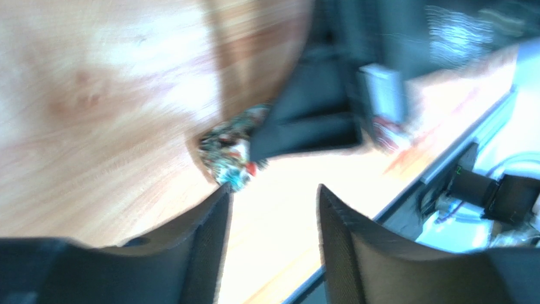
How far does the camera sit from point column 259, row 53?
200 millimeters
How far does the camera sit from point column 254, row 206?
241 millimeters
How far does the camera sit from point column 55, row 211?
154 millimeters
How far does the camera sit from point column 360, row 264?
71 millimeters
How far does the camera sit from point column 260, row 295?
283 millimeters
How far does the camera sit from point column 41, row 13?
128 millimeters
